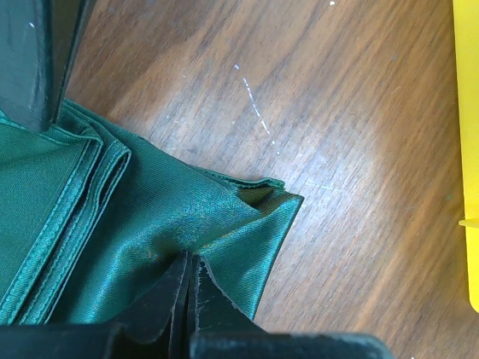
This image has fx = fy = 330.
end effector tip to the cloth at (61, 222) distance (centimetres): 5.7
